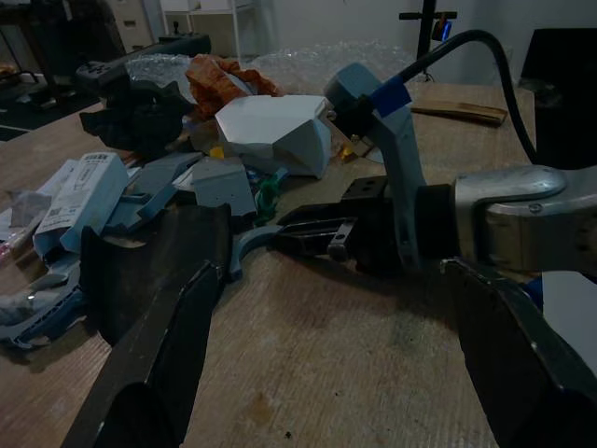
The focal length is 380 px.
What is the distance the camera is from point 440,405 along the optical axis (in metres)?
0.181

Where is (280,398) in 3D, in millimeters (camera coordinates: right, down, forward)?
(-11, 88, 191)

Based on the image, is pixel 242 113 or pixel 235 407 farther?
pixel 242 113

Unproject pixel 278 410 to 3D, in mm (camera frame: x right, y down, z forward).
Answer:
(-12, 92, 186)

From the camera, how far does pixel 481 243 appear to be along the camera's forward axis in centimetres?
22.0

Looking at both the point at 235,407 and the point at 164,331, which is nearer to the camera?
the point at 164,331

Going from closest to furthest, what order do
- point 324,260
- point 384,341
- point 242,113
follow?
point 384,341
point 324,260
point 242,113

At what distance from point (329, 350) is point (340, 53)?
341 mm

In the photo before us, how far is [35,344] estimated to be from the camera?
0.742 feet

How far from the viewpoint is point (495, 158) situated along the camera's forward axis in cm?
38.5

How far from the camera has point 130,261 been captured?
270 millimetres

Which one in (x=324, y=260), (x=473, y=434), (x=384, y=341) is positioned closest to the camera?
(x=473, y=434)

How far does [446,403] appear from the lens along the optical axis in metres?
0.182

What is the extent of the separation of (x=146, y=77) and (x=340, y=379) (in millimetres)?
434

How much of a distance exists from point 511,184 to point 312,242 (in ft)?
0.413

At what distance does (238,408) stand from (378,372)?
0.240 feet

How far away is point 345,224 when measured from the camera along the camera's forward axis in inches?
9.81

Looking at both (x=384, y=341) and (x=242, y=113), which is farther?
(x=242, y=113)

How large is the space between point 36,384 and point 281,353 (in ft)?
0.440

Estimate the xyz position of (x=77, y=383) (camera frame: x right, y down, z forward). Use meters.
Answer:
(-0.122, 0.087, 0.206)

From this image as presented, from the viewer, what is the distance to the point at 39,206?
0.315 metres

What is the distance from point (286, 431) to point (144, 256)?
162mm

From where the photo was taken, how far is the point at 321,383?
0.642 feet
